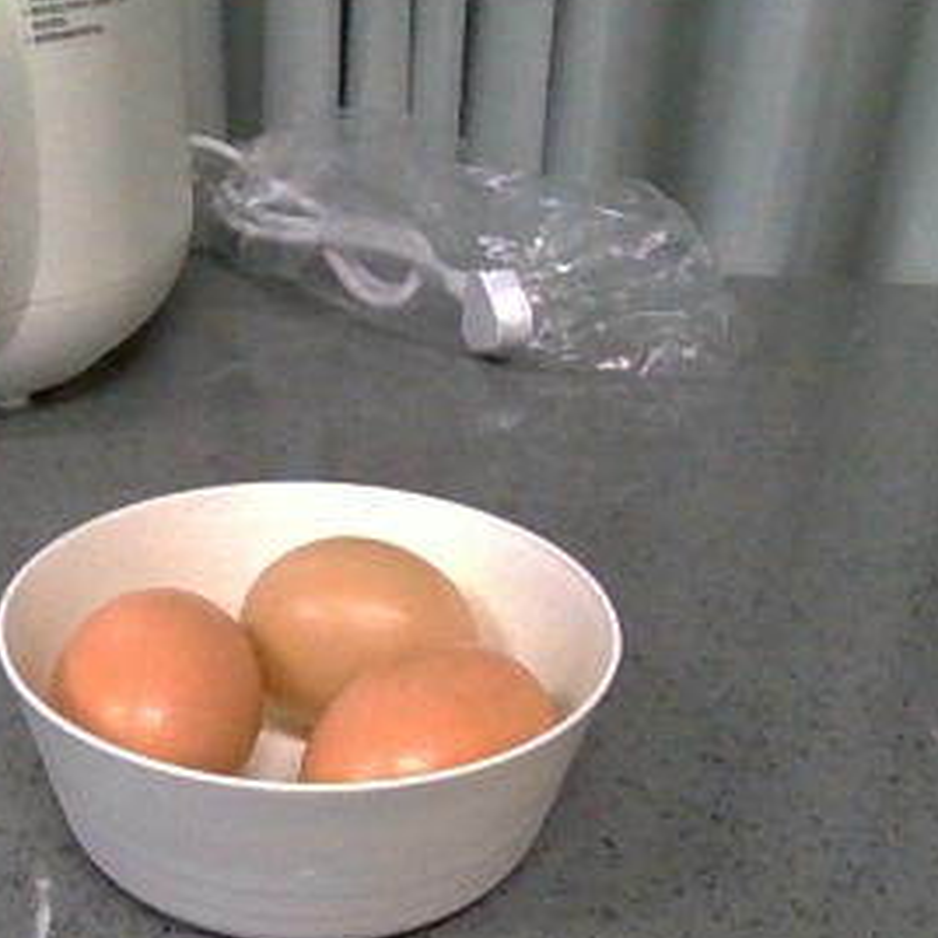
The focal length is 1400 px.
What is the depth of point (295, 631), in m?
0.28
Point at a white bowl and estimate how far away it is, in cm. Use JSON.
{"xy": [260, 859], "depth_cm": 23.2}
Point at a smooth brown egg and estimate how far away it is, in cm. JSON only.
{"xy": [446, 705], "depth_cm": 24.8}
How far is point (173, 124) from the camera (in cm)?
50.4
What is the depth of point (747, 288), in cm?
65.7
